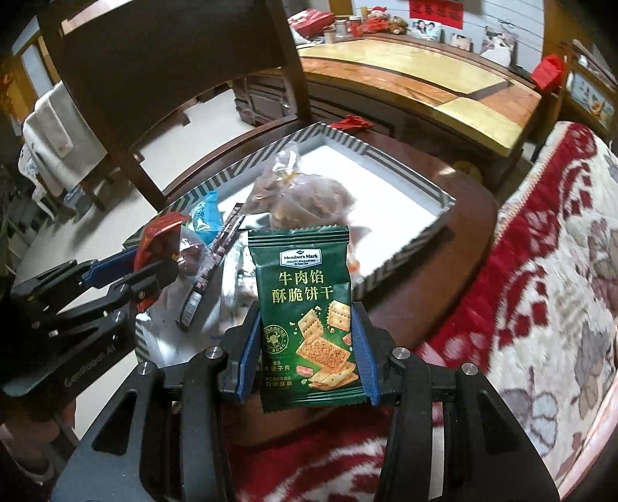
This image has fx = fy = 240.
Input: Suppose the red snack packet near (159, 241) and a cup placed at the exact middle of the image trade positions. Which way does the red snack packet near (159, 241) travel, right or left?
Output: right
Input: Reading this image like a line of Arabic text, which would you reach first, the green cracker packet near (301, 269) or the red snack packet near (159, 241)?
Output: the green cracker packet
